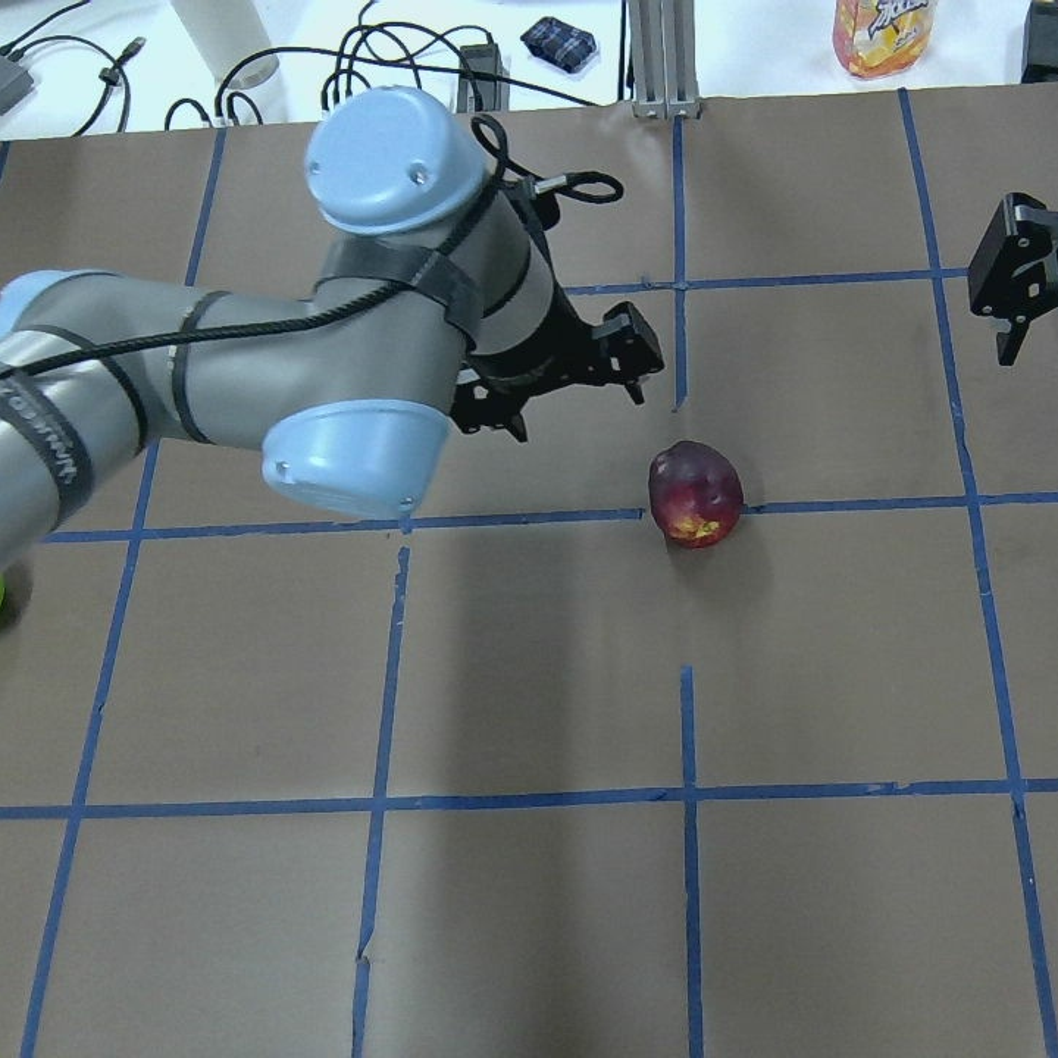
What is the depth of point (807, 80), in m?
1.186
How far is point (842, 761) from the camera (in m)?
0.789
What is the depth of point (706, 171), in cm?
103.9
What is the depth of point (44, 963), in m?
0.761
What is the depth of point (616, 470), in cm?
90.4
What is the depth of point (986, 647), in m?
0.822
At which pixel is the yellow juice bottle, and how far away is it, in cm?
(872, 38), 113.9 cm
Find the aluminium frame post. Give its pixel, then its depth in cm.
(664, 80), 102.5 cm
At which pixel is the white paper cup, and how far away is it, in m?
(227, 33), 1.169 m
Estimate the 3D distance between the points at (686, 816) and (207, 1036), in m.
0.375
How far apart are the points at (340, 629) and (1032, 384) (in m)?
0.639
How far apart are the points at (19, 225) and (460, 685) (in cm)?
70.4
